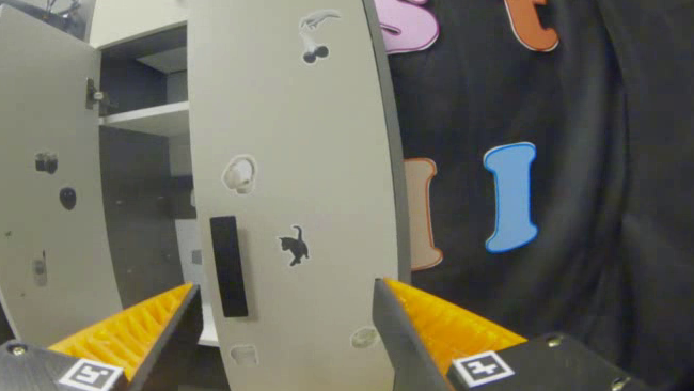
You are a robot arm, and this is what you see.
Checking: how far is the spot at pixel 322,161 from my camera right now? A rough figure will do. 17 inches
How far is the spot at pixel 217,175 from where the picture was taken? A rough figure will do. 17 inches
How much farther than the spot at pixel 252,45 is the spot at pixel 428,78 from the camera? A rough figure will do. 15 inches
